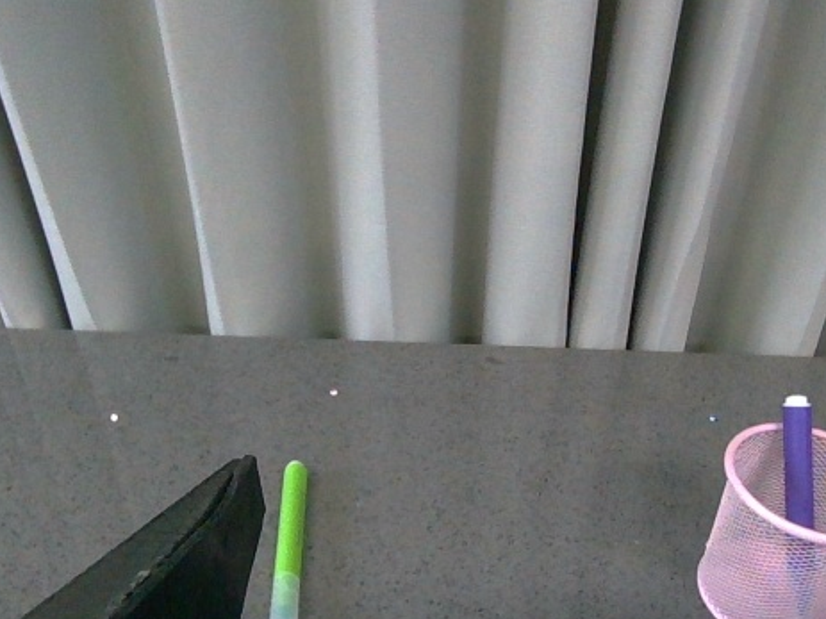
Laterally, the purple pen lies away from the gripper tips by 7 in to the right.
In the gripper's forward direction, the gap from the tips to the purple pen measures 10 in.
